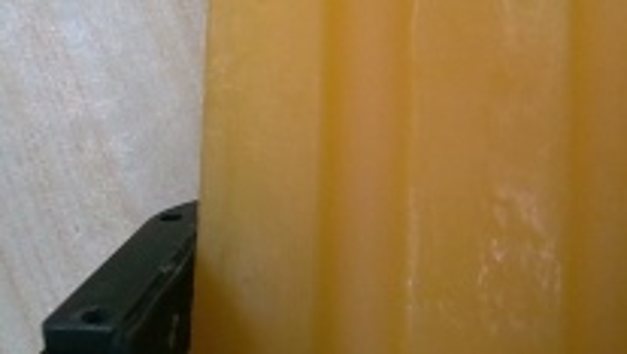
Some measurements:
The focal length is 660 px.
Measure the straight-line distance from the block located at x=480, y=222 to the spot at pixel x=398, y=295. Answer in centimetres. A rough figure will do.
1 cm
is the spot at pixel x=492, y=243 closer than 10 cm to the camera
Yes
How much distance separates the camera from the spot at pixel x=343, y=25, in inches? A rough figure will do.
3 in
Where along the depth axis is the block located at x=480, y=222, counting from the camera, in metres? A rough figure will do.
0.07 m
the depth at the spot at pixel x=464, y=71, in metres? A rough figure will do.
0.07 m
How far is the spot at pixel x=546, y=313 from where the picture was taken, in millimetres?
65 mm
